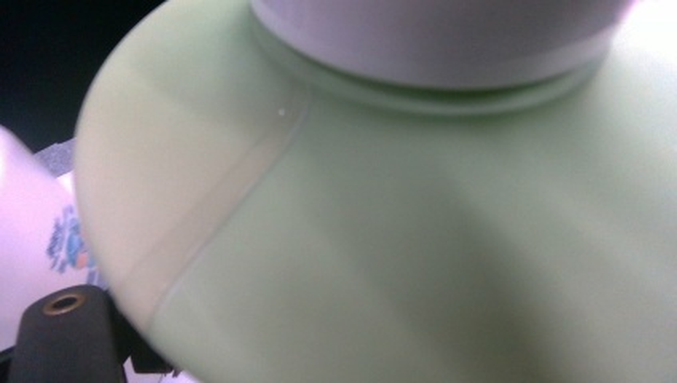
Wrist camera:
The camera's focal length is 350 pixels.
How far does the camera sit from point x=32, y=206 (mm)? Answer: 159 mm
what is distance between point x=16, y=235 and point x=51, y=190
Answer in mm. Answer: 36 mm
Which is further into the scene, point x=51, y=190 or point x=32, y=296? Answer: point x=51, y=190
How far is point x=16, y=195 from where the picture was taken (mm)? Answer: 153 mm
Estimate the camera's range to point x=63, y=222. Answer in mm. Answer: 176 mm
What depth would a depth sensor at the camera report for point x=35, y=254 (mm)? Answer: 154 mm
